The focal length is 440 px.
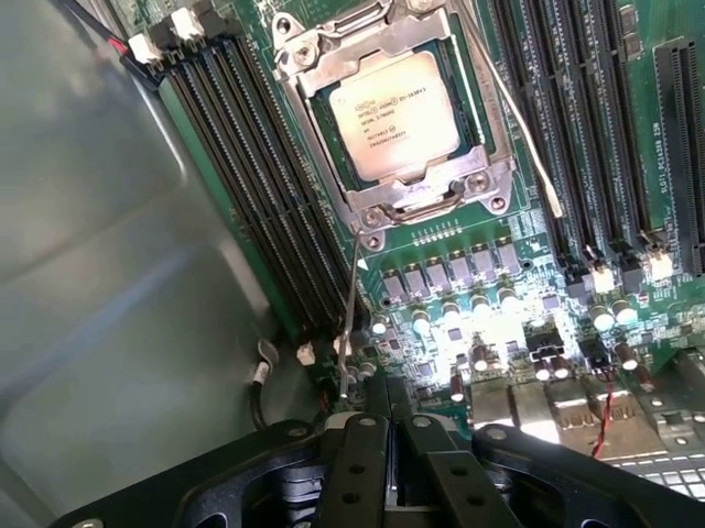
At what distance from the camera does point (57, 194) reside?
13.1 centimetres

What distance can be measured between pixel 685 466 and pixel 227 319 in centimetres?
20.0

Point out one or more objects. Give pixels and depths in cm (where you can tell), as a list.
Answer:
- grey case wall (100, 276): 13.8 cm
- cpu (393, 116): 16.5 cm
- thin wire lever (350, 319)

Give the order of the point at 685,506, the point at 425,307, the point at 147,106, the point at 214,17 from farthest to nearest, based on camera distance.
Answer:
the point at 425,307, the point at 147,106, the point at 214,17, the point at 685,506

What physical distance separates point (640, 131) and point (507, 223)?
0.058 m

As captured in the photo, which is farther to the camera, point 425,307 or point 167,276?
point 425,307

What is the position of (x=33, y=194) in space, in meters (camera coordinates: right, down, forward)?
(-0.092, -0.022, 0.123)

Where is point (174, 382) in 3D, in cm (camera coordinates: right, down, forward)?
(-6.5, 4.1, 15.7)

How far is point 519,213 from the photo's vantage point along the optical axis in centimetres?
18.1

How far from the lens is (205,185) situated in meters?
0.198

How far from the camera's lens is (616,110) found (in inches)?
6.11

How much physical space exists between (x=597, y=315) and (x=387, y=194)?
0.348 feet

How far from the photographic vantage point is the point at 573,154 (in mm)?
164

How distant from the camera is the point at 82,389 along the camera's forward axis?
0.122 m

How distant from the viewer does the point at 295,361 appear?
233 millimetres

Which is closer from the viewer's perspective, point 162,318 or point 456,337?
point 162,318

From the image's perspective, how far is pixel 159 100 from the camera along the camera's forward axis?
18.2 centimetres

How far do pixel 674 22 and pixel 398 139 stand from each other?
3.89 inches
